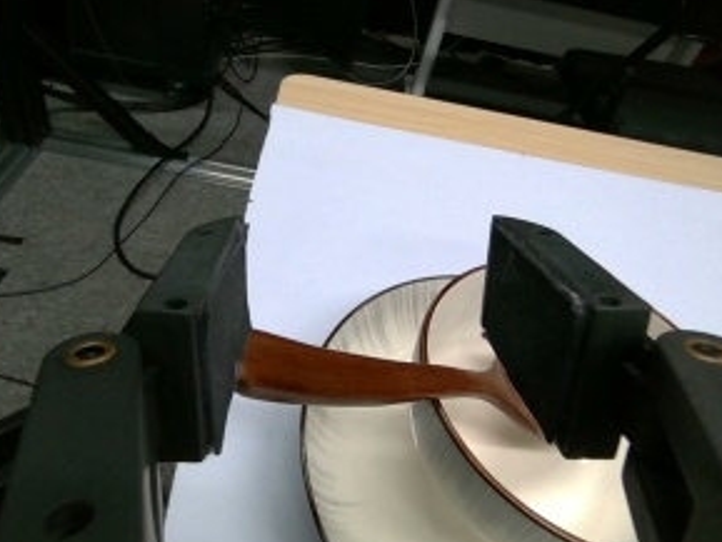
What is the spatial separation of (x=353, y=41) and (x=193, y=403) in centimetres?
172.5

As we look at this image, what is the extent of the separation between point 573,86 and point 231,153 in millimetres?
855

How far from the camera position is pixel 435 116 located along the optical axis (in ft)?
1.587

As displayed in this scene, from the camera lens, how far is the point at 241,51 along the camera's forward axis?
5.935 feet

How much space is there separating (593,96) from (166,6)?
3.392ft

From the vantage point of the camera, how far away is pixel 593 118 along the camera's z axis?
1.095m

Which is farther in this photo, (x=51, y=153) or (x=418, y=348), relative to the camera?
(x=51, y=153)

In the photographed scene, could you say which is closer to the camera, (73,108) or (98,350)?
(98,350)

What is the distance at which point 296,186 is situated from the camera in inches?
13.43

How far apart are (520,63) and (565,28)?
49.3cm

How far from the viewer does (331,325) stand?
27.3 cm

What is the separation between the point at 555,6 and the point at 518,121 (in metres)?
1.381

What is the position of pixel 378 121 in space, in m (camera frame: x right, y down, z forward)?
(0.014, -0.127, 0.460)

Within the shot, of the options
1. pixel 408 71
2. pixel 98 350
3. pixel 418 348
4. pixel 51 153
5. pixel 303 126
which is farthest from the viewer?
pixel 408 71

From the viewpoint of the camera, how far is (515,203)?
37.9 cm

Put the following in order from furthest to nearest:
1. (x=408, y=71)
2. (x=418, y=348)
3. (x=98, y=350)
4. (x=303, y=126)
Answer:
(x=408, y=71)
(x=303, y=126)
(x=418, y=348)
(x=98, y=350)

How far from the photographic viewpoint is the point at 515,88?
1.950 m

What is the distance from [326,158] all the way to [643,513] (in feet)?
1.050

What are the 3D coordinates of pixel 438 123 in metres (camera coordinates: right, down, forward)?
(0.067, -0.129, 0.475)

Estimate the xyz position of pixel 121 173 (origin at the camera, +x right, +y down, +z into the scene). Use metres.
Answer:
(-0.584, -0.237, 1.284)

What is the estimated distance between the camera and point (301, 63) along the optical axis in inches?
73.39

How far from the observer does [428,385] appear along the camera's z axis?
0.162m

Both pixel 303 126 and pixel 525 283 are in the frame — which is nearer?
pixel 525 283
